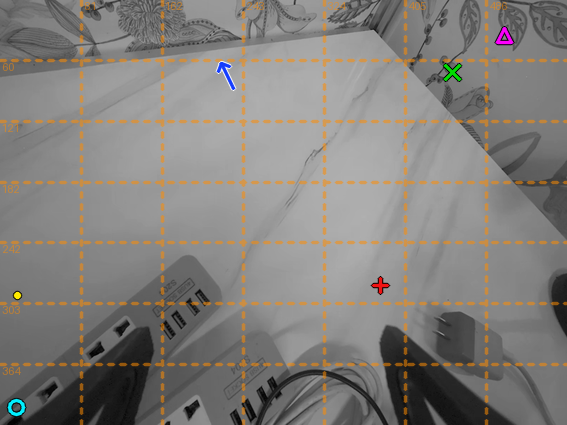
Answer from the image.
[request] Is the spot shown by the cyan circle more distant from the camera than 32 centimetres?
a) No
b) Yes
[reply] a)
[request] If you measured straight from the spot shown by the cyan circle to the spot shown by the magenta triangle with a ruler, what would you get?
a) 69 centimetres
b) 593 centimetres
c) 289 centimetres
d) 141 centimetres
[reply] a)
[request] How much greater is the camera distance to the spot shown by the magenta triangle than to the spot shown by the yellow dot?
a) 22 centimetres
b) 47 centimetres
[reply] a)
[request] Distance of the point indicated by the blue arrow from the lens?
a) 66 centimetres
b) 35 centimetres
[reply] b)
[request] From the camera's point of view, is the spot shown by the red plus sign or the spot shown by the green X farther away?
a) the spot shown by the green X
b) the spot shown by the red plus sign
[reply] a)
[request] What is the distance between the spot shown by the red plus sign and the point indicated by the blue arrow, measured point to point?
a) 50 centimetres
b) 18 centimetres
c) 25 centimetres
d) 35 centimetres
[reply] d)
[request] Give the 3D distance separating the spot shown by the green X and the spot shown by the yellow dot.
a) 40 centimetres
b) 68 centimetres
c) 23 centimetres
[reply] b)
